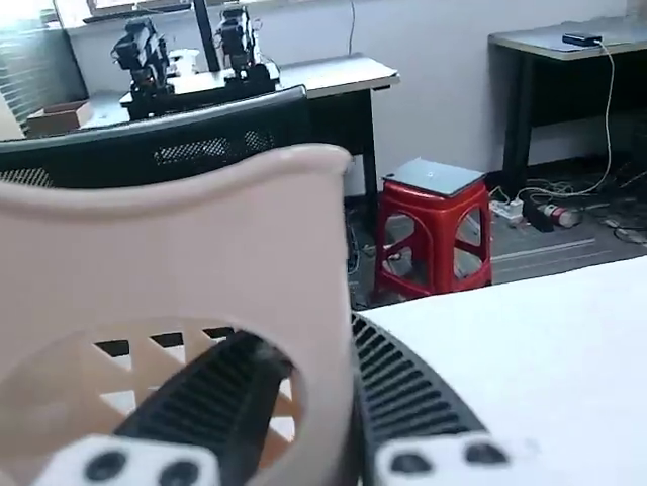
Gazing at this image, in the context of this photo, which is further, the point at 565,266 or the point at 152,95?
the point at 565,266

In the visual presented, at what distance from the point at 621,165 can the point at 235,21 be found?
6.068 ft

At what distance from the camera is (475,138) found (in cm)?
204.6

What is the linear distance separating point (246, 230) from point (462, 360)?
0.303m

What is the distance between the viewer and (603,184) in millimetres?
2010

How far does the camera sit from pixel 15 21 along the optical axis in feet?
4.516

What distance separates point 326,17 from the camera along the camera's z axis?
5.711 feet

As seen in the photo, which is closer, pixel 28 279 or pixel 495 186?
pixel 28 279

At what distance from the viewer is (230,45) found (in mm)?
1002

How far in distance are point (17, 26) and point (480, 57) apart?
1656 mm

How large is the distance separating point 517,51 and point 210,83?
4.577 feet

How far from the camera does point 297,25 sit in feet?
5.703

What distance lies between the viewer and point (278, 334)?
4.56 inches

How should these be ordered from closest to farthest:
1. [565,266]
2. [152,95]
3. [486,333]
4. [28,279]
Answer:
1. [28,279]
2. [486,333]
3. [152,95]
4. [565,266]

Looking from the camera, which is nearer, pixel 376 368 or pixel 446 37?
pixel 376 368

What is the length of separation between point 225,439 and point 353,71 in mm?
1483

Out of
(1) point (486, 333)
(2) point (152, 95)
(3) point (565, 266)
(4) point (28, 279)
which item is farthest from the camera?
(3) point (565, 266)

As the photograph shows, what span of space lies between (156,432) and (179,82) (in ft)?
3.922

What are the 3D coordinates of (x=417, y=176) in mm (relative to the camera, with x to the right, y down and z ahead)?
(293, -179, 1362)

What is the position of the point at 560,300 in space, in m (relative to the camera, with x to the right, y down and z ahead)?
(0.212, 0.055, 0.404)

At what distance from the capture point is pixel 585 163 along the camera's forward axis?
2.110 metres

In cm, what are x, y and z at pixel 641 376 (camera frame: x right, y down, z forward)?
(23.0, 9.9, 32.6)

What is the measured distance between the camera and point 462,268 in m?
1.539
